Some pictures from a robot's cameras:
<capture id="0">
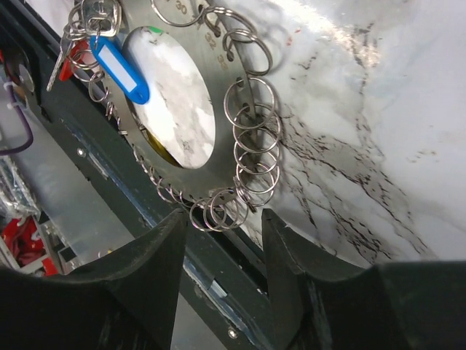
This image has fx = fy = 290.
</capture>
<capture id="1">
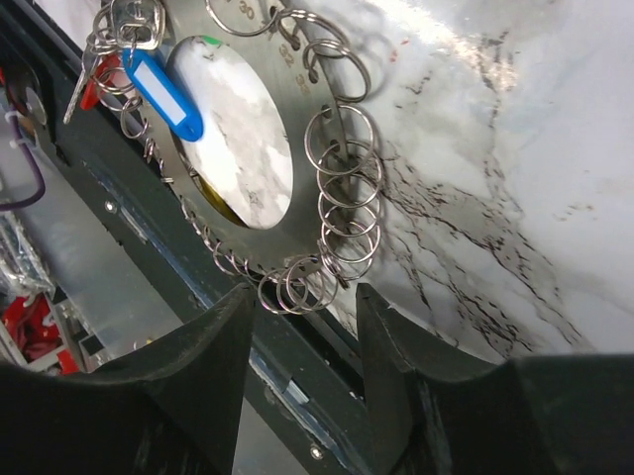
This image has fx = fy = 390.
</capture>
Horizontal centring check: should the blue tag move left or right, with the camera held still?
Right.

